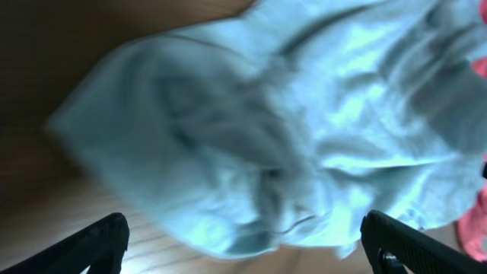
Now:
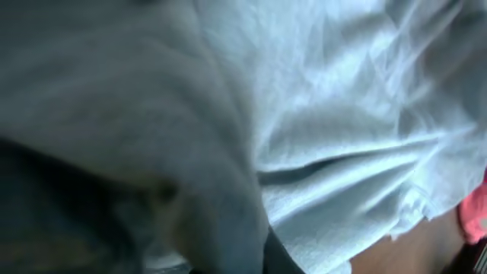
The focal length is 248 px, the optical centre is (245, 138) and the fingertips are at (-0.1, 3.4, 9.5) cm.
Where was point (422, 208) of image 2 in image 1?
[417, 219]
